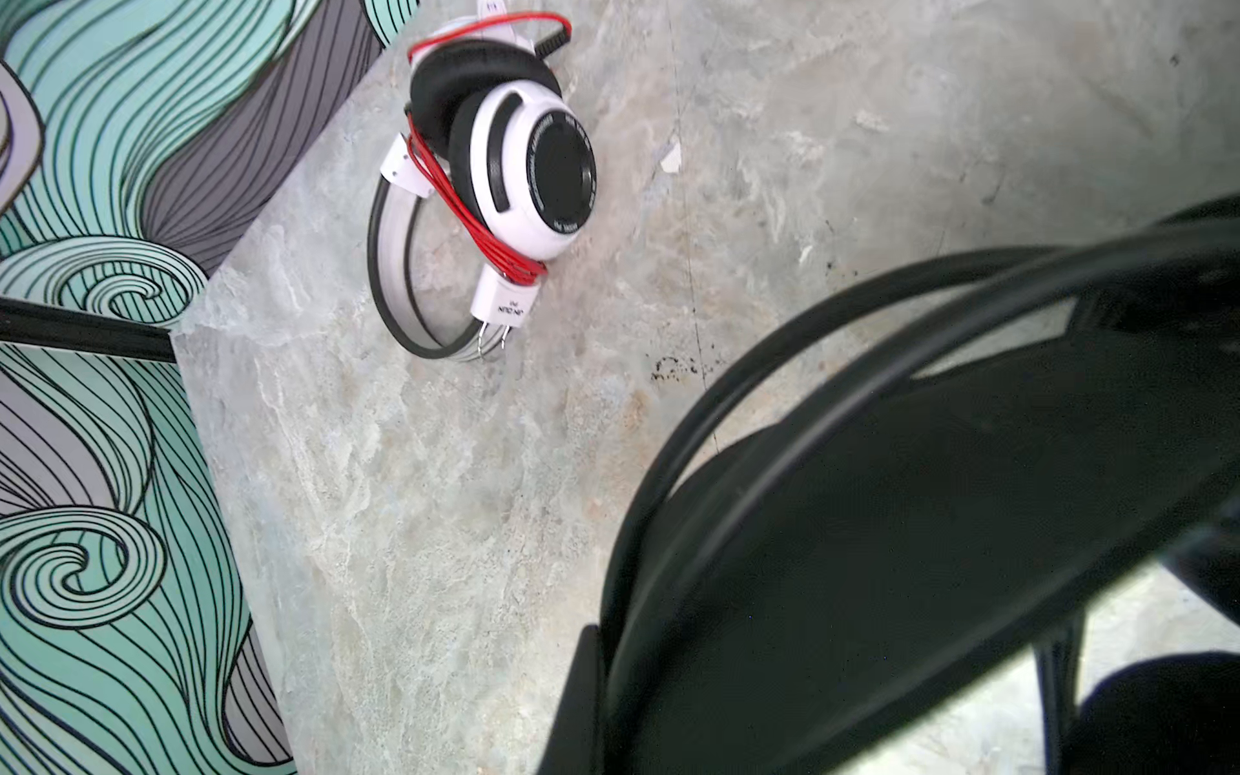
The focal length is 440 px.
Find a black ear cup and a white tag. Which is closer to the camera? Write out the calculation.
Black ear cup: at (462, 68), depth ~ 26.2 cm
White tag: at (501, 305), depth ~ 29.2 cm
Compare the depths: 26.2 < 29.2
Closer: black ear cup
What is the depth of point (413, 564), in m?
0.364
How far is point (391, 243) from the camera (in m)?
0.373
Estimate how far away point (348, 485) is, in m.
0.400
